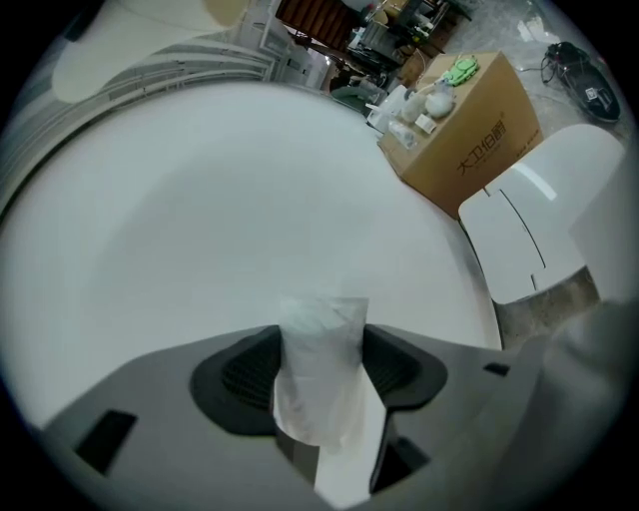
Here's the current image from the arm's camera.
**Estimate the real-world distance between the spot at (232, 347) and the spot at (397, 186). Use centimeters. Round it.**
approx. 61 cm

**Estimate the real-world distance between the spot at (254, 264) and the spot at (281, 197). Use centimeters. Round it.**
approx. 14 cm

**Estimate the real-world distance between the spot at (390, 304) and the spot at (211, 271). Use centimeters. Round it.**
approx. 27 cm

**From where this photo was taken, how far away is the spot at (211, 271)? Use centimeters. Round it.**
approx. 16 cm

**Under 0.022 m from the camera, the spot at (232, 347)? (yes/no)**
no

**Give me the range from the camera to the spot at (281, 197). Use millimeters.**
approx. 262 mm

